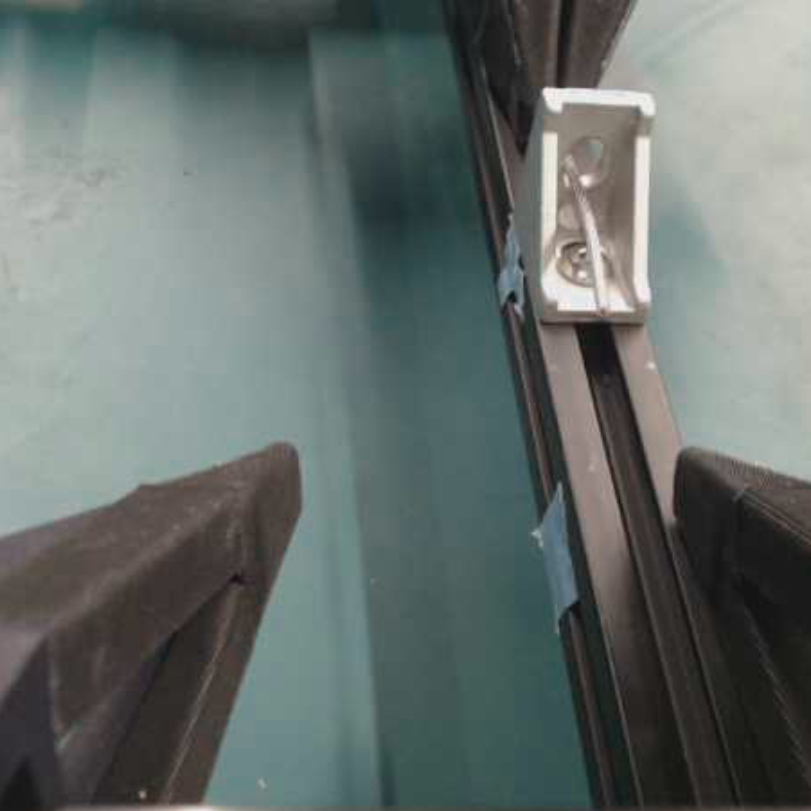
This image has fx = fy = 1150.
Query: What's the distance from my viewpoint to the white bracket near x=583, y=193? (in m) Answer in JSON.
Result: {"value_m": 0.198}
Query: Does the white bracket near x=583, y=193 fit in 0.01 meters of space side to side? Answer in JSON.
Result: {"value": false}
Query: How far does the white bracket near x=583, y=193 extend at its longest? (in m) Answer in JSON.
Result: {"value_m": 0.037}
